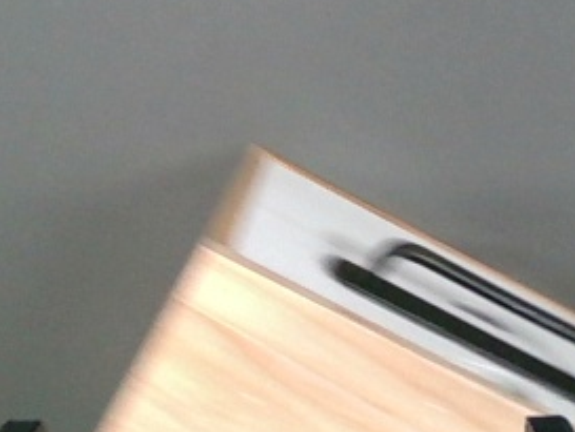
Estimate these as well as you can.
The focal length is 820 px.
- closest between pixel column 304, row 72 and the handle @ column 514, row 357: handle @ column 514, row 357
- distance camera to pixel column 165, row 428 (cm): 43.0
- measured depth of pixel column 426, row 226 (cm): 60.5
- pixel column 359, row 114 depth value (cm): 58.3
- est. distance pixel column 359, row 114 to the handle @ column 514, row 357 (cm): 21.2
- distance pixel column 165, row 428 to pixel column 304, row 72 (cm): 26.7
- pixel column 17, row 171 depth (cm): 61.7
